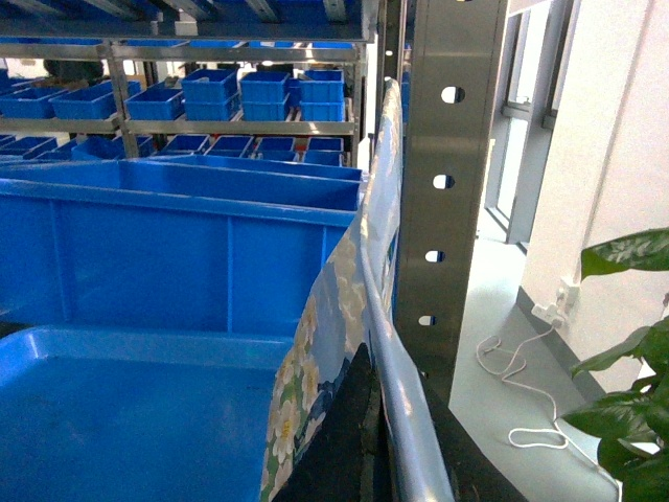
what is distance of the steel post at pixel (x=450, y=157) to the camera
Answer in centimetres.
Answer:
Approximately 24.9 cm.
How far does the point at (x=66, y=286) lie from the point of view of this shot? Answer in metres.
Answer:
Approximately 0.446 m.
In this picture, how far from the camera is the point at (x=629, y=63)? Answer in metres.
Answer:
Approximately 1.170 m.
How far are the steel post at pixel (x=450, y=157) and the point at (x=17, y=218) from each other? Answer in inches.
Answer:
Approximately 17.3 in.
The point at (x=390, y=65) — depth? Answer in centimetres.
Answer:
Approximately 82.4 cm.
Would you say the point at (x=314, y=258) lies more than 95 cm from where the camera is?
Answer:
No.
